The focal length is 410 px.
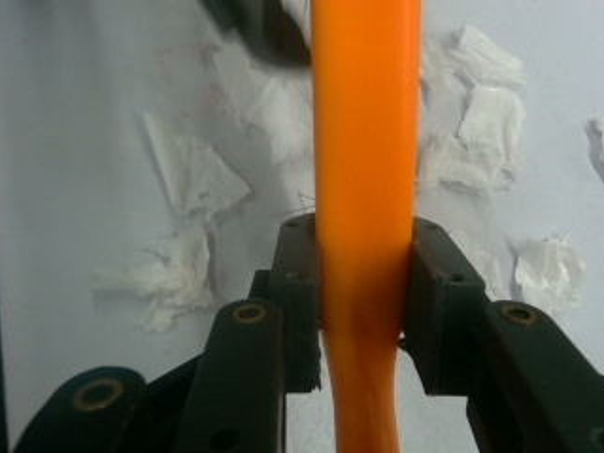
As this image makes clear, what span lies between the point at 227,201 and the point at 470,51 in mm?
179

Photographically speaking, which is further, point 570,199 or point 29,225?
point 570,199

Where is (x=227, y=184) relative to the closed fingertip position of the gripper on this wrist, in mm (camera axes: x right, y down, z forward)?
(-52, -28, 97)

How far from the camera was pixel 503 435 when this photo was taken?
0.205 feet

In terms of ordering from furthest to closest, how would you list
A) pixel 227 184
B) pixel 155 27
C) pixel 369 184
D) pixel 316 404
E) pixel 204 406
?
pixel 155 27 > pixel 227 184 > pixel 316 404 > pixel 369 184 > pixel 204 406

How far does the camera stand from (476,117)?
0.242 m

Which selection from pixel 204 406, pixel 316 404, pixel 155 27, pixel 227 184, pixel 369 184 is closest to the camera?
pixel 204 406

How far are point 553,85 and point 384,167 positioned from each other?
0.246m

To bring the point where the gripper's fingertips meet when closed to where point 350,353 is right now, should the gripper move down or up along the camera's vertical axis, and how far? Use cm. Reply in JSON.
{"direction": "down", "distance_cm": 2.3}

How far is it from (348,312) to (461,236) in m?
0.147

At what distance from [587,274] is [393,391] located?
185mm

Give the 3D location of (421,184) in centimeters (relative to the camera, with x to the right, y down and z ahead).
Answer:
(6.6, -2.3, 22.3)

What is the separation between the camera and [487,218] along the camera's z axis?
8.85 inches

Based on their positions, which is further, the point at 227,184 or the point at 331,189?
the point at 227,184

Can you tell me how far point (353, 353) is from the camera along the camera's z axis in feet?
0.310

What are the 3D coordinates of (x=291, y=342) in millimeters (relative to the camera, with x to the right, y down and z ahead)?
(-2, 22, 78)

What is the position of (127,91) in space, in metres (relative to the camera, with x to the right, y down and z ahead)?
(-0.091, -0.071, 0.219)

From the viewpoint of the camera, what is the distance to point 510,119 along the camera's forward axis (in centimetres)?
24.5

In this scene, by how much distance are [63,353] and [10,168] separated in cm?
9.1

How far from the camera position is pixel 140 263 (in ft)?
0.634

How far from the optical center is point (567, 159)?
245 millimetres

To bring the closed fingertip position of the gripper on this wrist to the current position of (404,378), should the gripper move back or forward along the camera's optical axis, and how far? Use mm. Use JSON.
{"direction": "forward", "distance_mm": 82}

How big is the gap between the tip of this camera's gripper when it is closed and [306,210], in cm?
10.1

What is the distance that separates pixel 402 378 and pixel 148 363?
117 mm

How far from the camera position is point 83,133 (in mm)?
209

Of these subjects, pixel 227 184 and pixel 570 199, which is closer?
pixel 227 184

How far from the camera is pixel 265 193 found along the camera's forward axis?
211 mm
